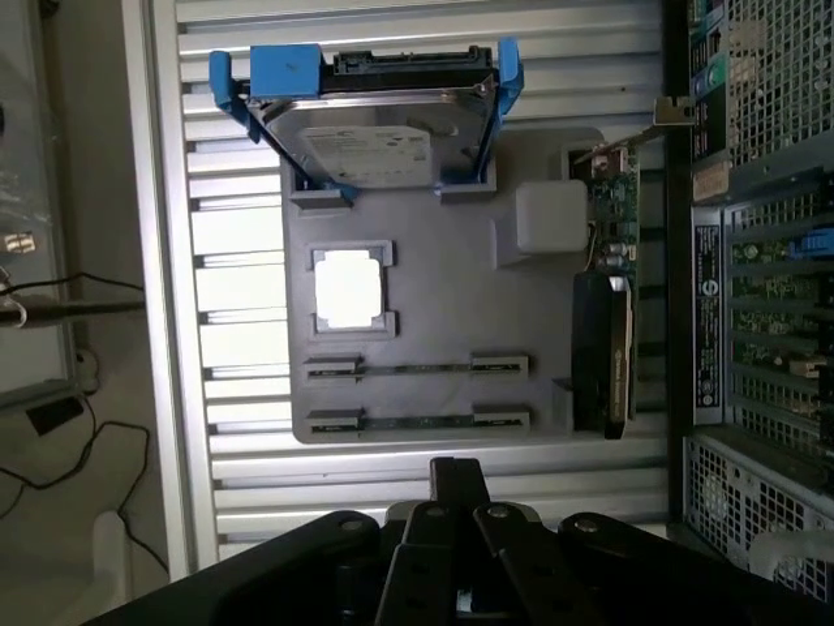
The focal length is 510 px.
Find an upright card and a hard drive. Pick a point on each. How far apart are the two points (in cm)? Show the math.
Upright card: pixel (603, 351), depth ≈ 28.0 cm
Hard drive: pixel (378, 136), depth ≈ 23.5 cm
Offset in the image plane ≈ 15.7 cm
Depth offset = 28.0 - 23.5 = 4.5 cm
Distance = √(offset in the image plane² + depth offset²) = √(15.7² + 4.5²) = 16.3 cm
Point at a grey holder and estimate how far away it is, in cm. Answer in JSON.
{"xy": [431, 327], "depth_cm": 34.7}
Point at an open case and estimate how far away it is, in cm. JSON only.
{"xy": [761, 262], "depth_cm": 29.0}
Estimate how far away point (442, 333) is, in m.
0.347
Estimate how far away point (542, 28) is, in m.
0.345
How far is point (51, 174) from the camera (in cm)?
113.5
